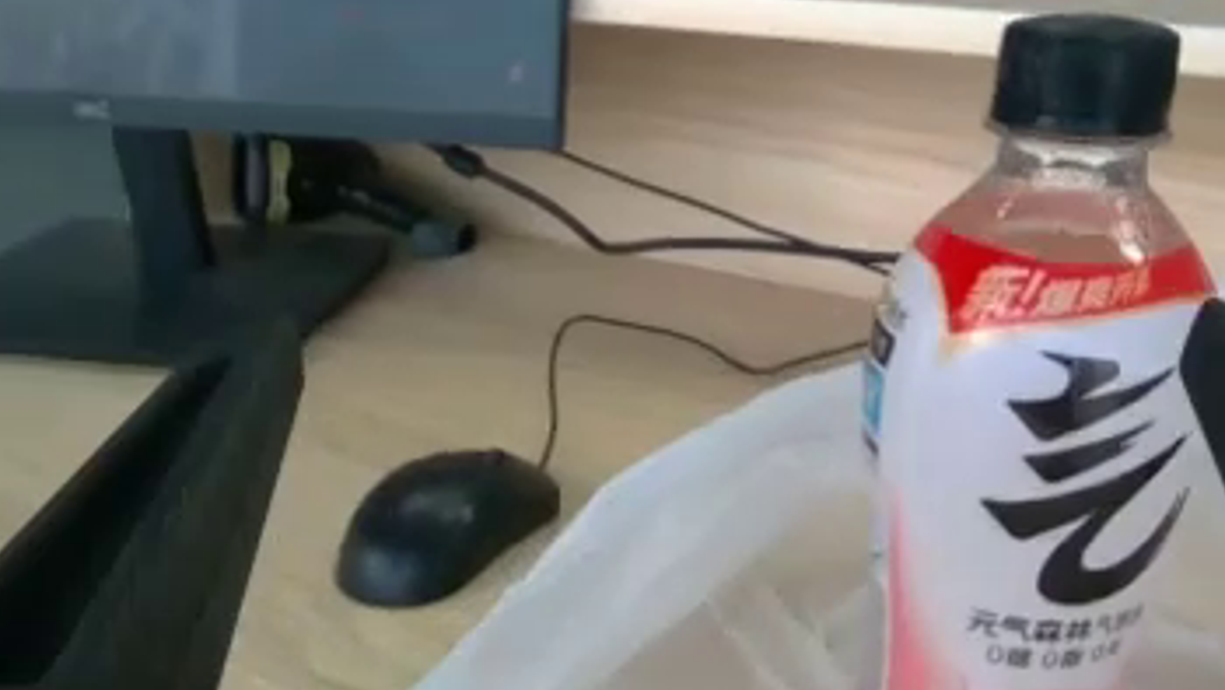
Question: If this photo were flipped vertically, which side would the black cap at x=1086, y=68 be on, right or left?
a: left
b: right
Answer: b

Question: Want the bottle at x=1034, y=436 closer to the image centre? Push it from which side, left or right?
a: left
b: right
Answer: b

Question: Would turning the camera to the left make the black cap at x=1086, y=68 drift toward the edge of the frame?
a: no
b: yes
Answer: b

